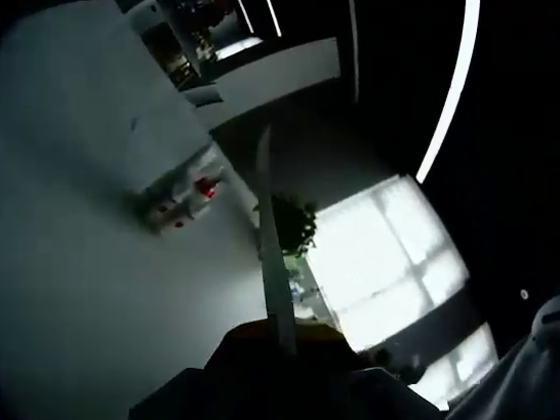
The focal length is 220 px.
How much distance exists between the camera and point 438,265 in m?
2.074

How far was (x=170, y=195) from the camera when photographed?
31.7 cm

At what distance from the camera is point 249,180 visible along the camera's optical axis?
305.0 centimetres

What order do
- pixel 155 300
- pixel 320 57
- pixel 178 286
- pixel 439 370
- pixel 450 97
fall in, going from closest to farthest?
pixel 155 300, pixel 178 286, pixel 450 97, pixel 439 370, pixel 320 57

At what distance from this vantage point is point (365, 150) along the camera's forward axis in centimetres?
290.7

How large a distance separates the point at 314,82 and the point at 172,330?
3.270 metres

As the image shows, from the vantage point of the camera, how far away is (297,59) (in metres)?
2.359

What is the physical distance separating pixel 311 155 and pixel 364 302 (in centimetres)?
208.7

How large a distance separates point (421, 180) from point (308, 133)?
1.797 metres

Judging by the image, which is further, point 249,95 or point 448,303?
point 249,95

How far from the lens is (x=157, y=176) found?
444 millimetres

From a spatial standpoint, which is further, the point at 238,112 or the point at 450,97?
the point at 238,112

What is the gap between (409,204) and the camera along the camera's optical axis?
8.179ft

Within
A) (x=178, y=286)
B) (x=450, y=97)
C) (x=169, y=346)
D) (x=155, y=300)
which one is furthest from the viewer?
(x=450, y=97)

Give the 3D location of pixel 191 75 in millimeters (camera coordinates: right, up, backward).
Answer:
(-1015, 1539, -1983)

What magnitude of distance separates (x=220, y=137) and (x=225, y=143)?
0.210 m

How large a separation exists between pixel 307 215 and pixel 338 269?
1.450 metres

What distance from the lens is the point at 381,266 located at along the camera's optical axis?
2284 mm

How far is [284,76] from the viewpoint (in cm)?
252.4

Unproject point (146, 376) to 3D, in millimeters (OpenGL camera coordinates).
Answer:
(-167, -200, -168)

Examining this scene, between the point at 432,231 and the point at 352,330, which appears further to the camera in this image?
the point at 432,231

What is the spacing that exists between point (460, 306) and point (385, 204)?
5.578 feet

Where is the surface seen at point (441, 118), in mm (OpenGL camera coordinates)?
(1387, 821, -1380)
